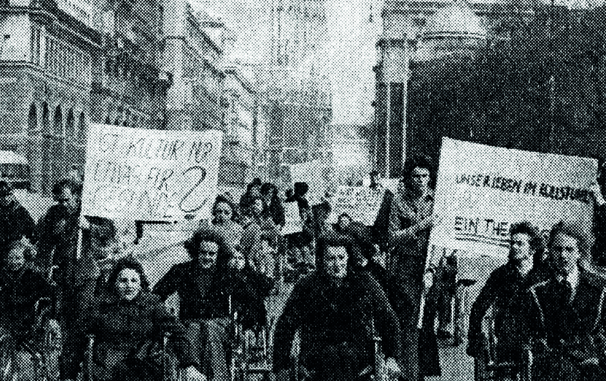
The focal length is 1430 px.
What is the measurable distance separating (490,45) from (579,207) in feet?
89.0

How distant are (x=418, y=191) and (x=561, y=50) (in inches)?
817

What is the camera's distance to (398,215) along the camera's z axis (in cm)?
1159

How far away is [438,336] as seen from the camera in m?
14.2

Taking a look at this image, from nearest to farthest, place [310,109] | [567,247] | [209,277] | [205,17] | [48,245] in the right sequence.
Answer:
[567,247] → [209,277] → [48,245] → [205,17] → [310,109]

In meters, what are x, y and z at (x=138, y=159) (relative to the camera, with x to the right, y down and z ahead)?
(-1.18, -0.22, 10.35)

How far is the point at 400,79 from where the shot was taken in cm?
4892

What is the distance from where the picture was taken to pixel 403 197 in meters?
11.8

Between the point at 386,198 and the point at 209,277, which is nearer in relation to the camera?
the point at 209,277

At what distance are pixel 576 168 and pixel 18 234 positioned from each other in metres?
5.10

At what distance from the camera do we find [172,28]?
51.2 m

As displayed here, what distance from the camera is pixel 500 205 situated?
8484mm

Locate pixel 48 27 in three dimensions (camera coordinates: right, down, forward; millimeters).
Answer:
(-6036, -3865, 34226)

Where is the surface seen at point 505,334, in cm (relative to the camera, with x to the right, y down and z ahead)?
(116, 83, 812)

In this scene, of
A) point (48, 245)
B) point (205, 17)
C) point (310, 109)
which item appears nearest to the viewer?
point (48, 245)

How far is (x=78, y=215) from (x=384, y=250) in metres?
2.66

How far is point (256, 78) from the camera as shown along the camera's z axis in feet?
175

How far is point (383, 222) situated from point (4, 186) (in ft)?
10.6

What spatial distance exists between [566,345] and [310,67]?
32.8m

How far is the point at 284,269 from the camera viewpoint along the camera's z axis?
53.4 ft

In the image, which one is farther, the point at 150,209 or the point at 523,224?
the point at 150,209

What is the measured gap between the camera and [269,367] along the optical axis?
11095 mm

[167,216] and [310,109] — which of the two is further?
[310,109]
